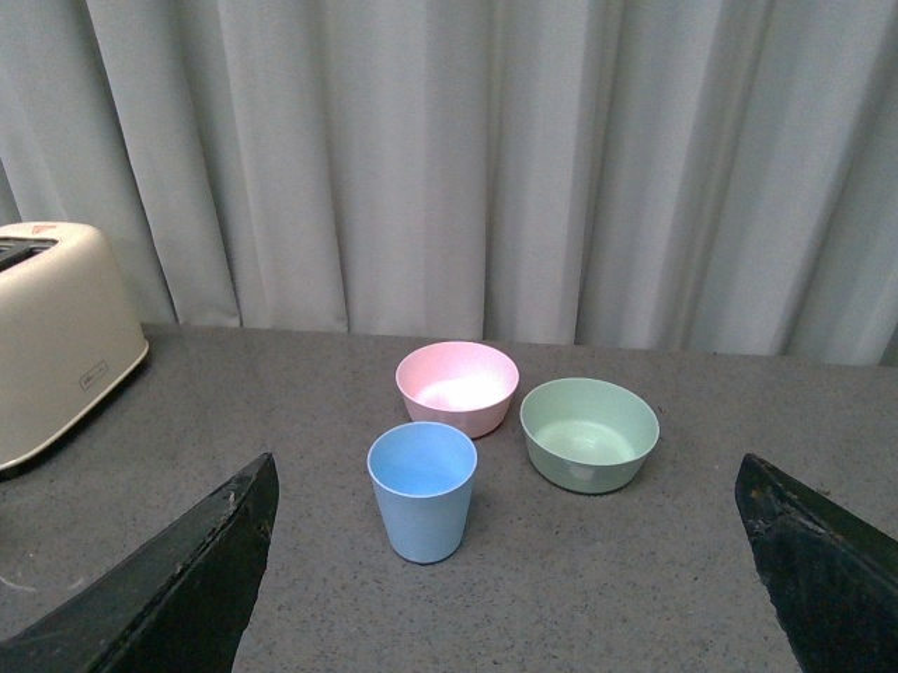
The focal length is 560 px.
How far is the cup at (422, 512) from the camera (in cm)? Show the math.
Real span ≈ 10.2 cm
Edges: (422, 422), (422, 562)
Span in the image = 562 − 422 = 140 px
Distance = focal length × real span ÷ span in the image = 560 × 10.2 ÷ 140 = 40.8 cm
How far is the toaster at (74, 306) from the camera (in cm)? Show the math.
Real span ≈ 20.0 cm
Edges: (74, 223), (74, 424)
Span in the image = 424 − 223 = 201 px
Distance = focal length × real span ÷ span in the image = 560 × 20.0 ÷ 201 = 55.7 cm
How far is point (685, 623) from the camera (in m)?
0.37
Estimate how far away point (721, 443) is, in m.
0.53
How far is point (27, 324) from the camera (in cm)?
48.0
